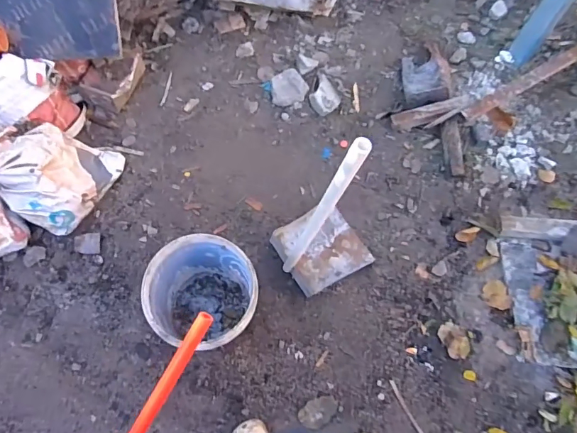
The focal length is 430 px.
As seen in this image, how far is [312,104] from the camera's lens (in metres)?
1.713

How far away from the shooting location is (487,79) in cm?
190.9

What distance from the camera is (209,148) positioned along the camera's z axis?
162.8 centimetres

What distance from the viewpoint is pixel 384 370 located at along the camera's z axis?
55.17 inches

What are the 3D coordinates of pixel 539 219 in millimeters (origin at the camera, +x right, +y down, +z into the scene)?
(897, 12, 1629)

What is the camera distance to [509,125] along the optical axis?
180.0 centimetres

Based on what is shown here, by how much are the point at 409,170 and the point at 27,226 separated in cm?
140.5

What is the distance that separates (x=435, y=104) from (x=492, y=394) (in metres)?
1.036

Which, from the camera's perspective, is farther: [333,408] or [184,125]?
[184,125]

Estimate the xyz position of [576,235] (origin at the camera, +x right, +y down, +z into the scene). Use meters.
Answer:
(0.997, 0.065, 1.583)

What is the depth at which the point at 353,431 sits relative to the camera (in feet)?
4.312

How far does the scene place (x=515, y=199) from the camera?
67.59 inches

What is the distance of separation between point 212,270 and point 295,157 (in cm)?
53.4

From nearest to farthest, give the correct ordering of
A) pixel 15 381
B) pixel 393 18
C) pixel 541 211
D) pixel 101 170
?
1. pixel 15 381
2. pixel 101 170
3. pixel 541 211
4. pixel 393 18

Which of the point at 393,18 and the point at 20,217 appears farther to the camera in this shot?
the point at 393,18

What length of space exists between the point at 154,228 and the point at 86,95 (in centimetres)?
62.2

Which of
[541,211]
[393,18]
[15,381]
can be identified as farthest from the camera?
[393,18]

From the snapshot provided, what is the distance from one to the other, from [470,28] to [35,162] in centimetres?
185.1

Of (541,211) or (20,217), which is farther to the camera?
(541,211)

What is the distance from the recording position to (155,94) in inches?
67.29

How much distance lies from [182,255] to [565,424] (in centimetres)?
131.1

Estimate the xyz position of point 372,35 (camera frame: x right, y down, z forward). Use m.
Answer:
(0.358, -0.781, 1.905)

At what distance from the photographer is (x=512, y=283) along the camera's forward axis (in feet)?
5.113
